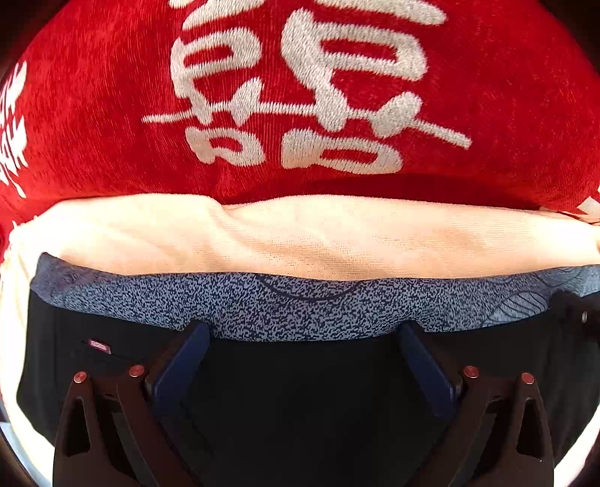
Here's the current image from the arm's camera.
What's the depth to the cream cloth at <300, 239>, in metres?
0.151 m, roughly.
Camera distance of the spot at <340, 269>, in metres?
0.144 m.
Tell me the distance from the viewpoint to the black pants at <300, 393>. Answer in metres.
Around 0.110 m.
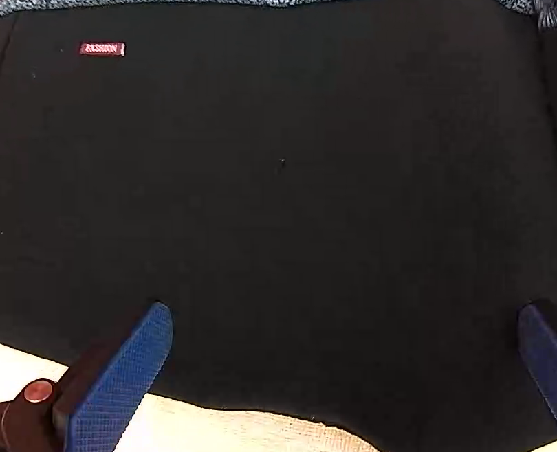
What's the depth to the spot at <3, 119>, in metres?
0.164 m, roughly.
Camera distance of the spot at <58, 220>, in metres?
0.154 m.
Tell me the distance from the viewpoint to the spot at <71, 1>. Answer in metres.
Around 0.168 m.
